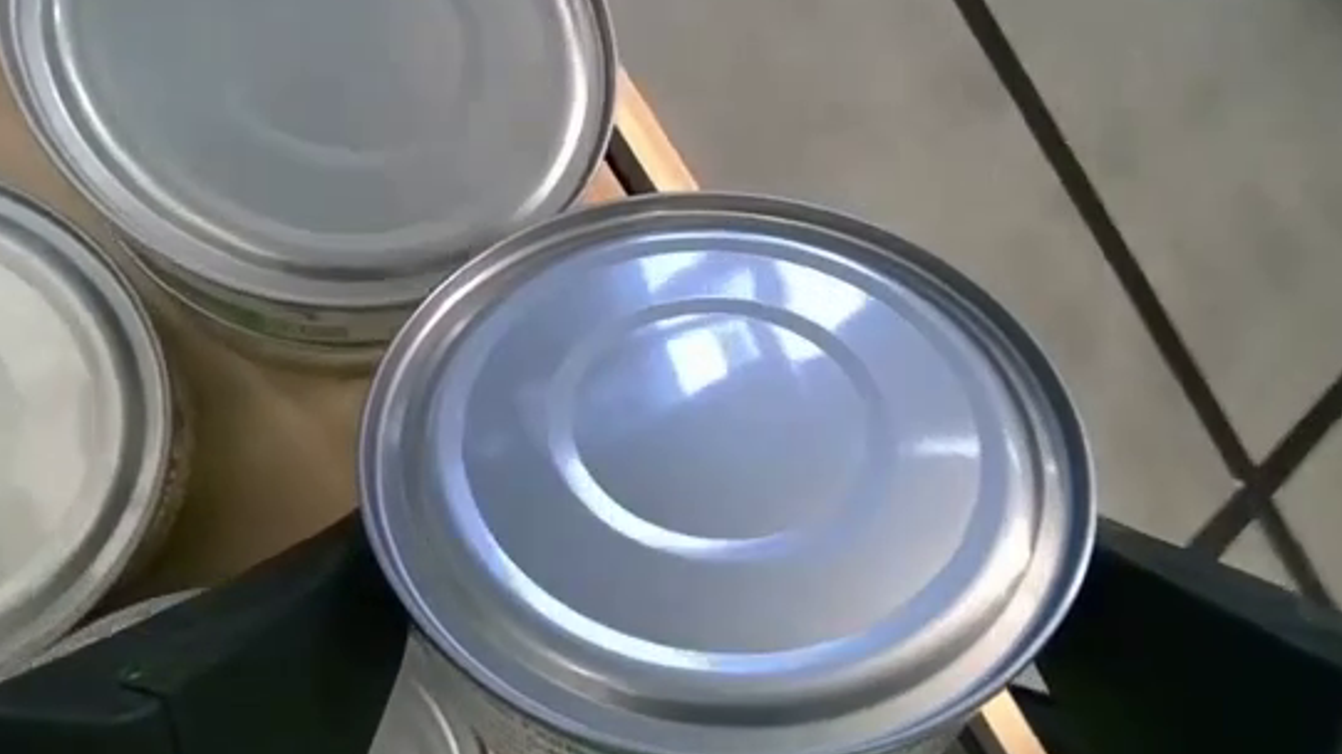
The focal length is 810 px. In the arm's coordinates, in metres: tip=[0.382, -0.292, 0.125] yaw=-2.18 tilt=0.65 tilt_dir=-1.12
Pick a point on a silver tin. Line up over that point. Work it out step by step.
Silver tin: at (725, 502)
Spot straight below the gripper: (714, 527)
Gap right in the image ≈ -0.008 m
Gap up in the image ≈ 0.001 m
Image right, in the arm's axes = (cos(yaw), sin(yaw)) = (cos(-2.18), sin(-2.18)) = (-0.572, -0.820)
Image up, in the arm's axes = (-sin(yaw), cos(yaw)) = (0.820, -0.572)
Move = gap right × image right + gap up × image up = -0.008 × (-0.572, -0.820) + 0.001 × (0.820, -0.572) = (0.005, 0.006) m
Target = tip + move = (0.382, -0.292) + (0.005, 0.006) = (0.387, -0.286) m
Length of the move = √(0.005² + 0.006²) = 0.008 m
Lined up to begin with (within 0.02 m)? 0.008 < 0.02, so yes
